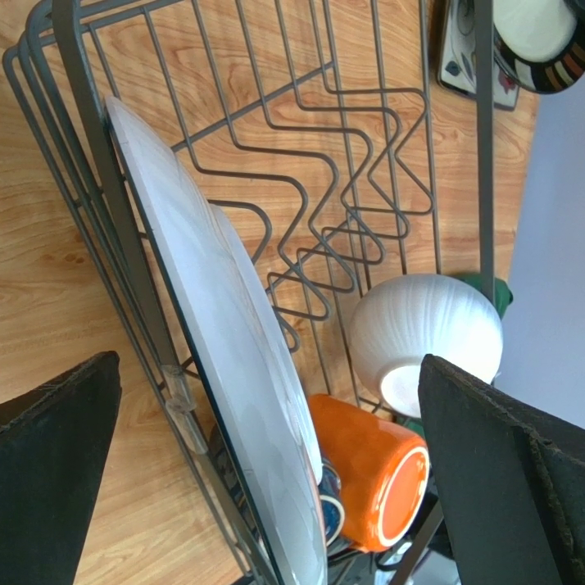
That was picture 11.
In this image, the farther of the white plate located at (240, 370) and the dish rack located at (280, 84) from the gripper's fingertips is the dish rack.
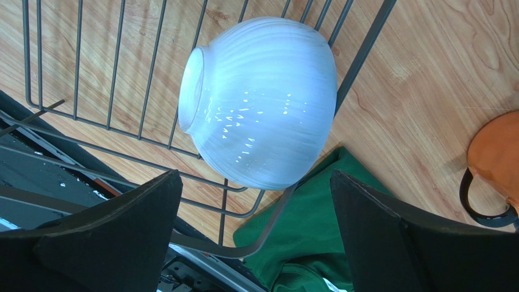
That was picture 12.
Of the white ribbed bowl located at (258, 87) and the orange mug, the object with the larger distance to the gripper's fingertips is the orange mug.
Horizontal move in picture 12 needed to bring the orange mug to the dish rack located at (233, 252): left.
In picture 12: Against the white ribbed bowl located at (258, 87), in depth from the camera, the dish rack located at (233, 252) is farther.
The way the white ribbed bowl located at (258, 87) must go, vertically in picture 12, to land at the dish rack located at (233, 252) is down.
